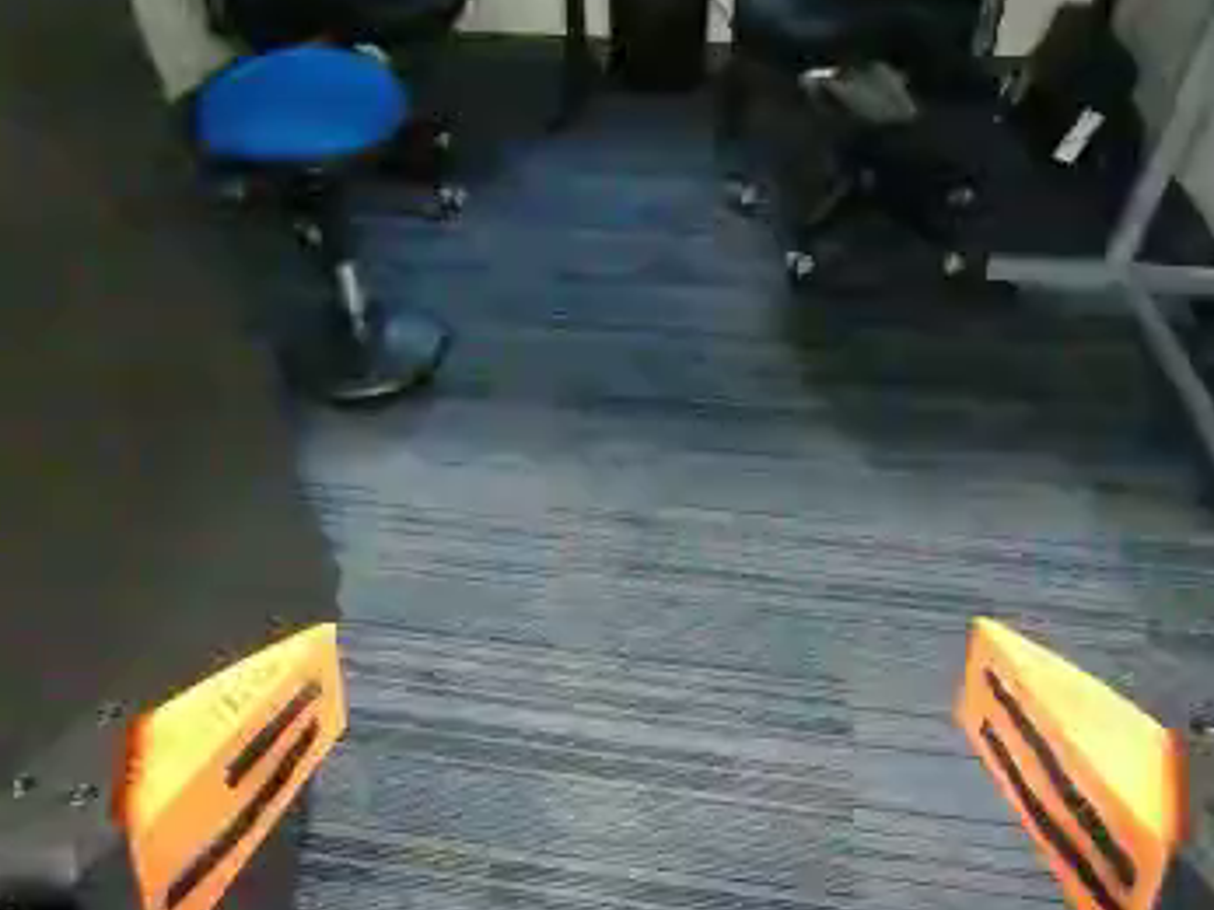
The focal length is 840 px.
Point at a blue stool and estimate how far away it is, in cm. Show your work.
Pixel: (295, 113)
Edge pixels: (289, 51), (353, 403)
Apparent size = √((353 − 289)² + (403 − 51)²) = 358 px
Real size ≈ 59.7 cm
Depth = focal length × real size / apparent size = 840 × 59.7 / 358 = 140.1 cm
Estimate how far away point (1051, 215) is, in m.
2.204
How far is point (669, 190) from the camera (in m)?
2.293
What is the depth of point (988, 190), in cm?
230.8
